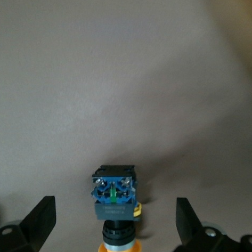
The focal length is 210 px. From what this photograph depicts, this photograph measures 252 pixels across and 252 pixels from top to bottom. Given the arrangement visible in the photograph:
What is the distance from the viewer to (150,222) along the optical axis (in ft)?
0.655

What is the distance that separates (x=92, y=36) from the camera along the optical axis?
0.601 ft

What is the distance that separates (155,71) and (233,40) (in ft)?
0.221

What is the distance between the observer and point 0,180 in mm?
217

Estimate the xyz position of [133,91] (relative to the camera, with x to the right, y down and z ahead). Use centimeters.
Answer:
(0.7, -3.0, 18.5)

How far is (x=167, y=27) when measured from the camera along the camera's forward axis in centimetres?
17.3

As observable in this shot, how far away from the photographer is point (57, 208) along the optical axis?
0.696 feet

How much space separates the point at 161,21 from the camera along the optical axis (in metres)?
0.173

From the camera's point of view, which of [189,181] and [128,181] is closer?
[128,181]

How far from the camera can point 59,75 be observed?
0.193 m

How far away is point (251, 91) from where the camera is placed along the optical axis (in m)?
0.168

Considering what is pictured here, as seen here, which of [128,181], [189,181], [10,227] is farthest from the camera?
[189,181]

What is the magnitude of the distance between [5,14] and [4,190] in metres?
0.174

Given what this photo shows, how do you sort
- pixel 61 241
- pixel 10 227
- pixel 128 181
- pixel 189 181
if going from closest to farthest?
pixel 10 227 → pixel 128 181 → pixel 189 181 → pixel 61 241

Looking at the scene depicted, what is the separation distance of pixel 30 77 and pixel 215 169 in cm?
19.3

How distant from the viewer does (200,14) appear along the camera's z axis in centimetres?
16.6

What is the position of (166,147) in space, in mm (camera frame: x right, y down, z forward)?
(37, 19, 187)

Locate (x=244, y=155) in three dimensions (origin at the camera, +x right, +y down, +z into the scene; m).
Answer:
(0.105, 0.026, 0.178)

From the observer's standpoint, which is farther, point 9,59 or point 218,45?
point 9,59

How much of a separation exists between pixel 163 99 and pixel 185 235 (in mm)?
107

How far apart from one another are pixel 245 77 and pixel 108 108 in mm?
119

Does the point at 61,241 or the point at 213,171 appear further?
the point at 61,241

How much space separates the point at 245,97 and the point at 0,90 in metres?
0.227
